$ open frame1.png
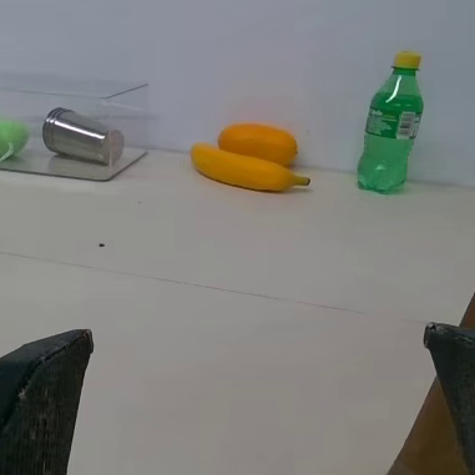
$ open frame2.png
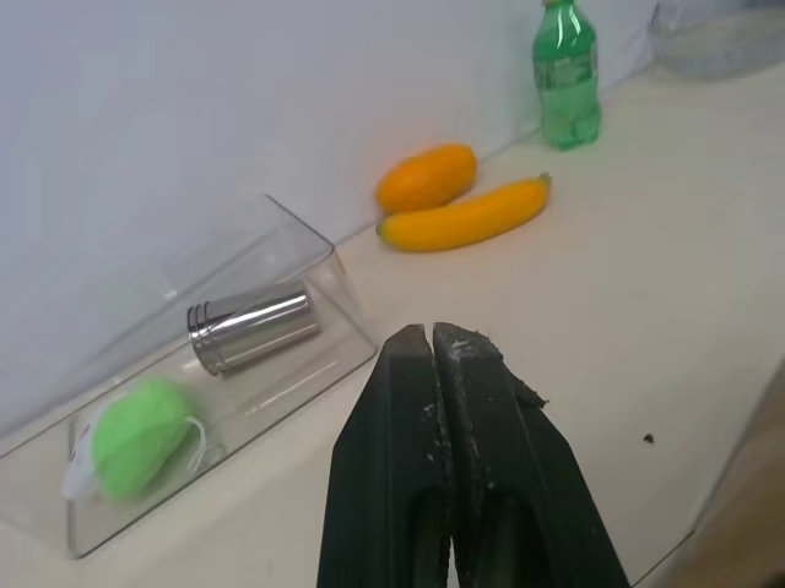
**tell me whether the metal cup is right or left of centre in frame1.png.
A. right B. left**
B.

